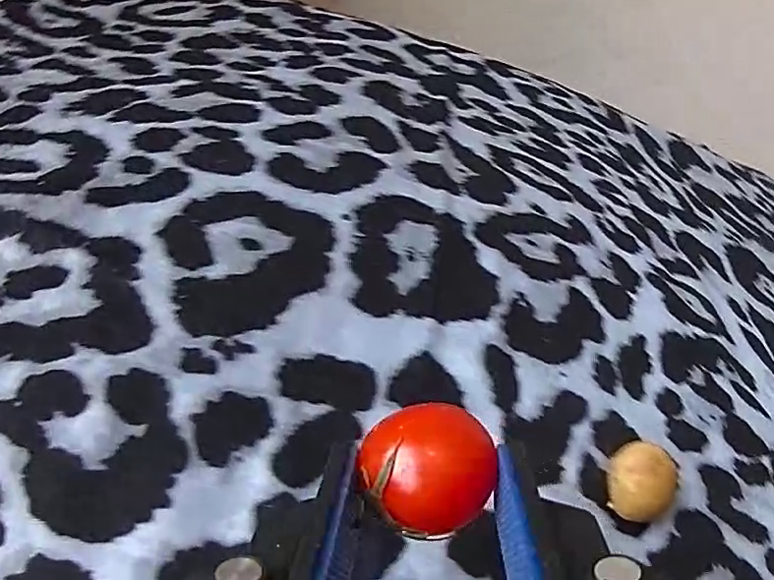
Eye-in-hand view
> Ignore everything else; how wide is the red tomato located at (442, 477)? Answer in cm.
2.5
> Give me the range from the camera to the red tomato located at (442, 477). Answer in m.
0.109
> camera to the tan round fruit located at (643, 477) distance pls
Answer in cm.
19.1
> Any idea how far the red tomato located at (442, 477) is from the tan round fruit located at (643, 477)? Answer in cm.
11.2
